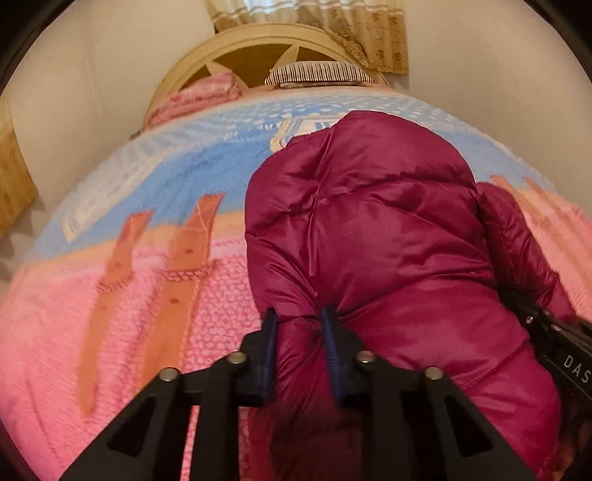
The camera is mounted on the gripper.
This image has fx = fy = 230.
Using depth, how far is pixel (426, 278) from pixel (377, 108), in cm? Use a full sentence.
The actual distance between pixel (426, 278) and pixel (377, 108) is close to 67.1cm.

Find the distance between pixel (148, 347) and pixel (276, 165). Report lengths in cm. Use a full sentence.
The distance separating pixel (148, 347) and pixel (276, 165) is roughly 16.6cm.

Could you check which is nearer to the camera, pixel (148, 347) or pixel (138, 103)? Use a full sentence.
Of pixel (148, 347) and pixel (138, 103), the shallower in depth is pixel (148, 347).

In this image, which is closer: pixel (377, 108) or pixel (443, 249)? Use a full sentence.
Looking at pixel (377, 108) and pixel (443, 249), what sits nearer the lens is pixel (443, 249).

